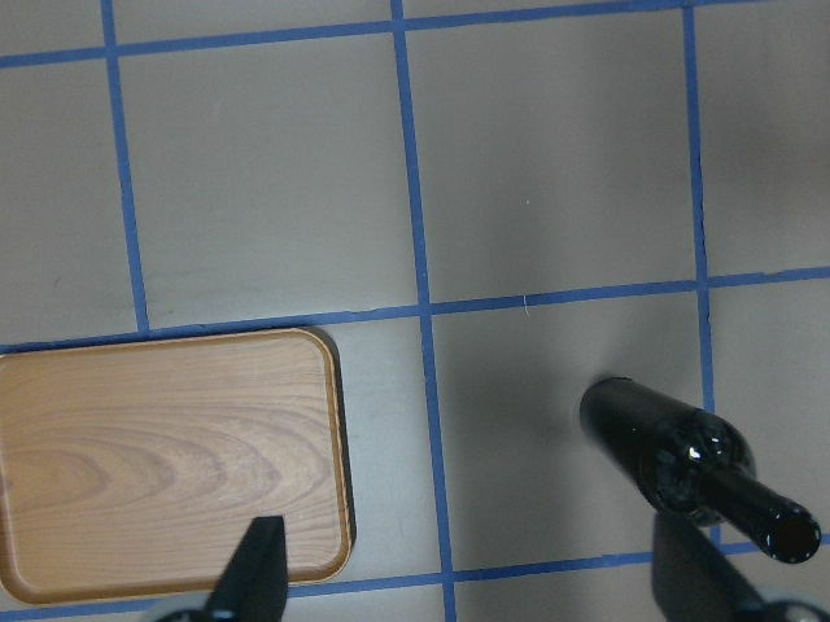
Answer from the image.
If this photo were rotated 180 degrees, which side would the tray at pixel x=170, y=459 be on, left or right?
right
Pushing the standing bottle at pixel x=694, y=459 from its left side in the image, would it travel toward the edge or the middle of the photo?
the edge
If the camera were level and pointing due north, would the standing bottle at pixel x=694, y=459 be toward the west or east?
east
Measured horizontally, which side edge of the photo is a shorter distance from the tray at pixel x=170, y=459: right or left?
left
